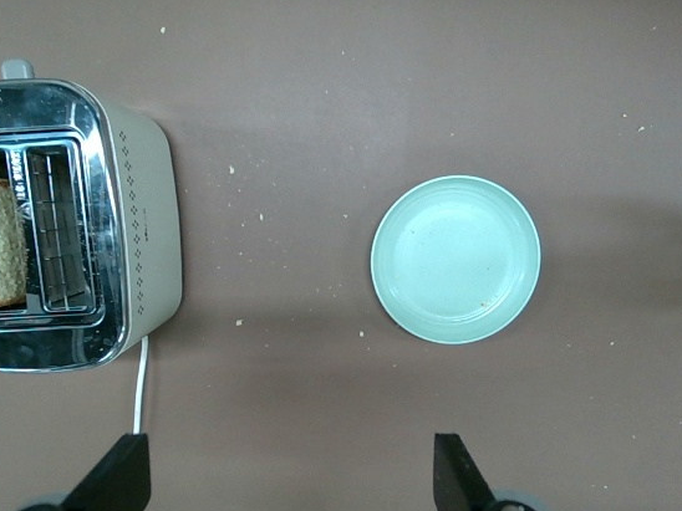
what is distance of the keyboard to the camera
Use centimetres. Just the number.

not in the image

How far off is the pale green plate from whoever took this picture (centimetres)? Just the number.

57.8

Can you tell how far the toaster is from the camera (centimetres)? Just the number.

42.2

